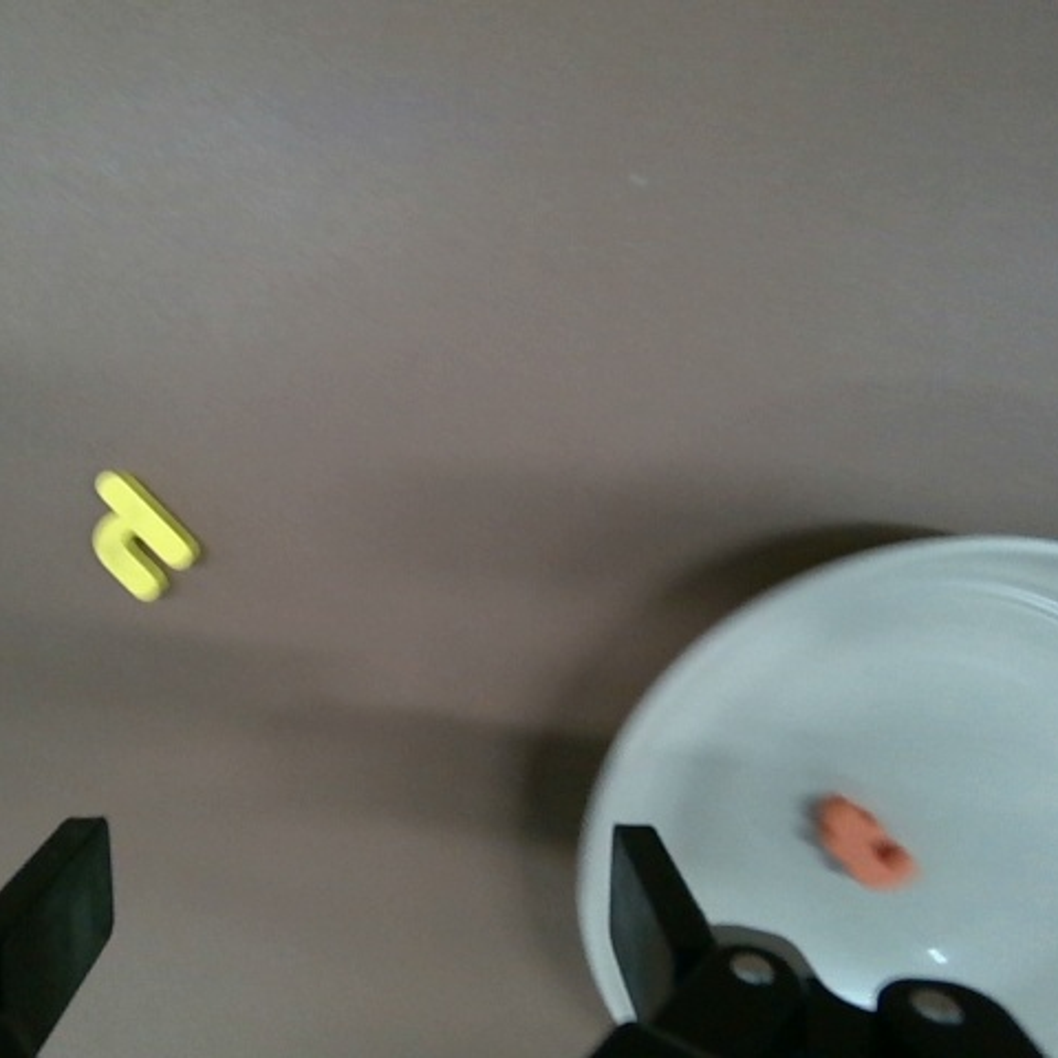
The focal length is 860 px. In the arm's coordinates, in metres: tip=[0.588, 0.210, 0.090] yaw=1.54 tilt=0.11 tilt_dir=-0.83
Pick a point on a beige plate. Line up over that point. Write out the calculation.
Beige plate: at (1017, 640)
Going straight down, the gripper lands at: (408, 672)
Offset right in the picture ≈ 0.170 m
Offset up in the picture ≈ 0.014 m
Picture right, in the arm's axes = (cos(yaw), sin(yaw)) = (cos(1.54), sin(1.54)) = (0.031, 1.000)
Picture up, in the arm's axes = (-sin(yaw), cos(yaw)) = (-1.000, 0.031)
Move = offset right · picture right + offset up · picture up = 0.170 · (0.031, 1.000) + 0.014 · (-1.000, 0.031) = (-0.009, 0.170) m
Target = tip + move = (0.588, 0.210) + (-0.009, 0.170) = (0.579, 0.380) m
Length of the move = √((-0.009)² + 0.170²) = 0.170 m
Lined up already (within 0.02 m)? 0.170 ≥ 0.02, so no
